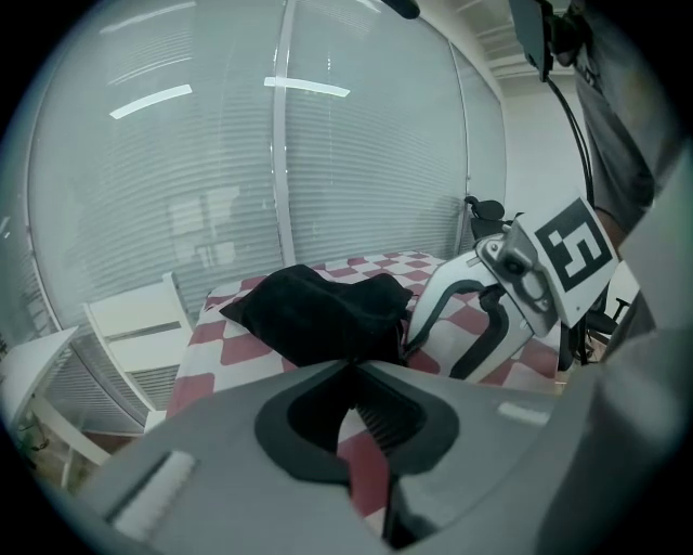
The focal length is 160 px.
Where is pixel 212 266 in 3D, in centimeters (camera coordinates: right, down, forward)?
(-40.2, -3.9, 39.7)

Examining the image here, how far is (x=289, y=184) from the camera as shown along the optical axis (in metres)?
0.436

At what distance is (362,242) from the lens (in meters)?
0.622

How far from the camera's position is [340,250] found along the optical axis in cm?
59.0

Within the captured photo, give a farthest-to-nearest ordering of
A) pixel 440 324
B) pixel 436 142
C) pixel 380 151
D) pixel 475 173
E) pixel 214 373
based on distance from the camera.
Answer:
pixel 475 173
pixel 436 142
pixel 380 151
pixel 440 324
pixel 214 373

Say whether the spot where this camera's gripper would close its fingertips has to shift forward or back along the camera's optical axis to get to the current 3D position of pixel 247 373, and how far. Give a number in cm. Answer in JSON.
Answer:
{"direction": "forward", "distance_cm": 6.1}

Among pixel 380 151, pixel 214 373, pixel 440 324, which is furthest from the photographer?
pixel 380 151

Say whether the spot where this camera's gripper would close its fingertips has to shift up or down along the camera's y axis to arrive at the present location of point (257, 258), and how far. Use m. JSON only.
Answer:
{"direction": "up", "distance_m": 0.117}

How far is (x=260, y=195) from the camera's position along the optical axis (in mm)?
404

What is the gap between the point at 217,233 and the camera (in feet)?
1.241

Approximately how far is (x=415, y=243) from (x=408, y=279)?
0.414 meters

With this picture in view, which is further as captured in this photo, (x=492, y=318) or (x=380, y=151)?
(x=380, y=151)

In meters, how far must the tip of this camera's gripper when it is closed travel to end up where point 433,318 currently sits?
0.078

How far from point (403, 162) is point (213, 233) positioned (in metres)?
0.737

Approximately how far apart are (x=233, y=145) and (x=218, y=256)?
0.317 m

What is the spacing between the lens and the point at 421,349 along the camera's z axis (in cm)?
20.7

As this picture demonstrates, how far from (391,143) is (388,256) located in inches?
18.13

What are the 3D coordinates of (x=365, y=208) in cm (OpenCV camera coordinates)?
(5.9, -26.4, 57.9)

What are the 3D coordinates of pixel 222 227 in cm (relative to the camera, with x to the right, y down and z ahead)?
(-35.9, -14.8, 38.1)

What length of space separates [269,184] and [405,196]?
21.29 inches

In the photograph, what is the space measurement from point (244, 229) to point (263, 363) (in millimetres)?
391

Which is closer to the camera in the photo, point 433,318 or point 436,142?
point 433,318

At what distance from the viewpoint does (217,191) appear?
342 millimetres

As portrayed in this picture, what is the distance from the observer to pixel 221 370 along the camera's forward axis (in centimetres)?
16.9

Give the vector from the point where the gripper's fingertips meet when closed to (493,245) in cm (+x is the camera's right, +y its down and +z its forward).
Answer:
(11.4, -8.2, 0.1)

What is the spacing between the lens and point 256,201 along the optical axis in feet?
1.323

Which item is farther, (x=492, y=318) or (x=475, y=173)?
(x=475, y=173)
